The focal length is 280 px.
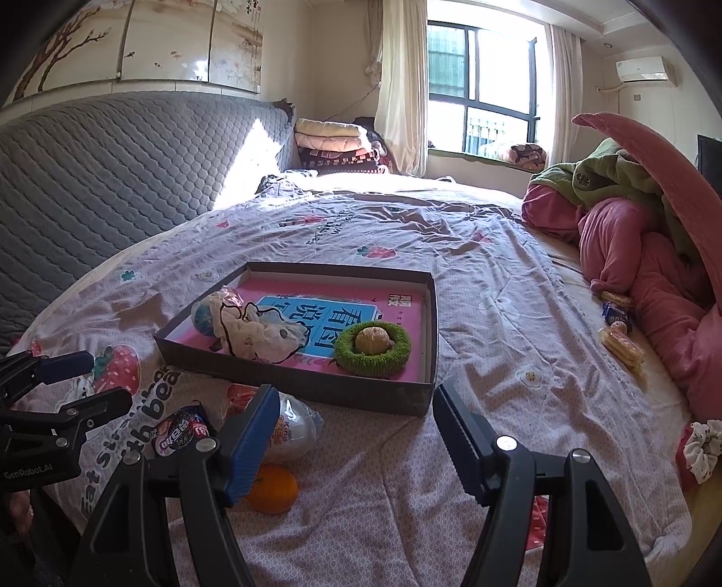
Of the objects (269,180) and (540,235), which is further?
(269,180)

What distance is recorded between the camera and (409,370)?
0.25 metres

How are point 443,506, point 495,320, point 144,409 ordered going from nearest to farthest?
point 443,506
point 144,409
point 495,320

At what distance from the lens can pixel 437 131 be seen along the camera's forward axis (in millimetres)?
2719

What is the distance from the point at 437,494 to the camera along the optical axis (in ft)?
0.51

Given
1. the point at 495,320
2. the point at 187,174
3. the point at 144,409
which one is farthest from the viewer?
the point at 187,174

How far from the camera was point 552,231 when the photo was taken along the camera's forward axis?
0.71 meters

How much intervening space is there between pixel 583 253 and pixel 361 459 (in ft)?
2.22

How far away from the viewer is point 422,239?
1.967ft

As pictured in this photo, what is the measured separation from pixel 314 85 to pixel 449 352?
3.07 metres

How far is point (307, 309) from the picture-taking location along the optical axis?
35.5 cm

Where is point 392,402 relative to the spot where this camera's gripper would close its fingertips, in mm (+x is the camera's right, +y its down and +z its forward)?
(27, 33, 87)

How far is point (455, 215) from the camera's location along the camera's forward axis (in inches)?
30.38

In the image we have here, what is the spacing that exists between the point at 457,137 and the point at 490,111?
610mm

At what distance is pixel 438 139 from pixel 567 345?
11.099 ft

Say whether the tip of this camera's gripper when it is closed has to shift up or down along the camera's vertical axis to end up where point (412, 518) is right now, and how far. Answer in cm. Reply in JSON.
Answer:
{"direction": "down", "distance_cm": 9.3}

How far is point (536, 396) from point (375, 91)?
292.1 centimetres

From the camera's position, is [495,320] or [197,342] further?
[495,320]

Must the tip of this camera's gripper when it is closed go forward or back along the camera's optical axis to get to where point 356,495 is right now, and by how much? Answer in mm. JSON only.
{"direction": "forward", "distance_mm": 34}

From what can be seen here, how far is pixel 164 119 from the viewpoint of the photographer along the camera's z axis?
0.63 metres

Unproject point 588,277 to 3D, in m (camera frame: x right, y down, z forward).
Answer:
(0.534, -0.089, 0.474)

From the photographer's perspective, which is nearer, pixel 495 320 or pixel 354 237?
pixel 495 320

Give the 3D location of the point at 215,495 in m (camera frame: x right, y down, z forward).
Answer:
(-0.038, 0.047, 0.054)

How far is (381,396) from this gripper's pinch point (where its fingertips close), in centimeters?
9.1

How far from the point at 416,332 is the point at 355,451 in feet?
0.52

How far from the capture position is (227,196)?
1068 millimetres

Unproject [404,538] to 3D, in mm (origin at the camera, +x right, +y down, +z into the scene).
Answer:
(29, 139, 131)
